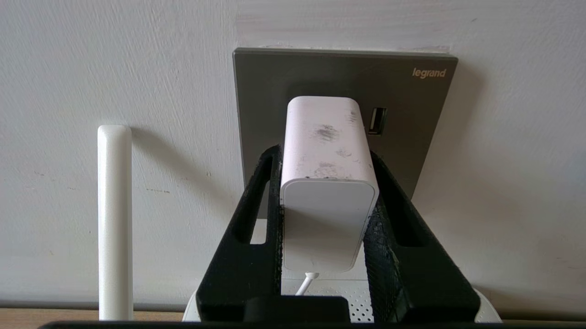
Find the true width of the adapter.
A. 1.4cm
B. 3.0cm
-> B.
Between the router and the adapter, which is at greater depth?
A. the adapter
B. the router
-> B.
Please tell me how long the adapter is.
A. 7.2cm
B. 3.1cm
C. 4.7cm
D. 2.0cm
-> A.
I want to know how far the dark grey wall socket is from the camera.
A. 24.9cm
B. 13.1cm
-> B.
